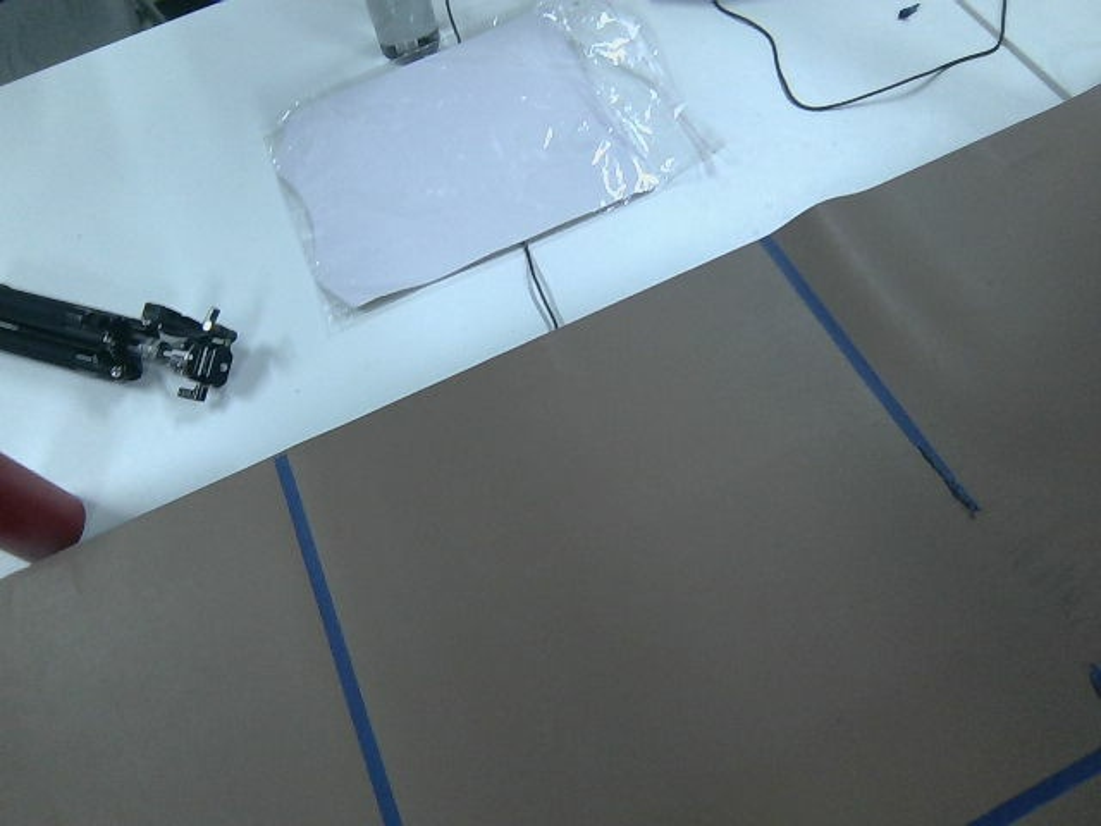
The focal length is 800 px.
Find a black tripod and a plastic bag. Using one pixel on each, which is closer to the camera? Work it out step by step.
Black tripod: pixel (119, 343), depth ≈ 73.4 cm
Plastic bag: pixel (465, 155), depth ≈ 83.1 cm
Comparison: 73.4 < 83.1
Answer: black tripod
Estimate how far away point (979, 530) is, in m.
0.505
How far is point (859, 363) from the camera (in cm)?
56.8
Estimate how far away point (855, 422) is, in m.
0.547
